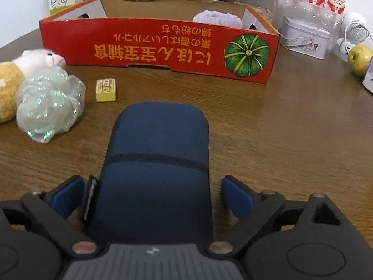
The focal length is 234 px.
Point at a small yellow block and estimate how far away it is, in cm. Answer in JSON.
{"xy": [107, 90], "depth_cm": 24.1}
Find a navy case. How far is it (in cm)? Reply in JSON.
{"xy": [156, 165], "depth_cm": 12.6}
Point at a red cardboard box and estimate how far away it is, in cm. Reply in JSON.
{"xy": [158, 52], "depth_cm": 28.5}
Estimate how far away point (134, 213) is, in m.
0.106
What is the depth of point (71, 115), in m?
0.197
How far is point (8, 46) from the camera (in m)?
0.438
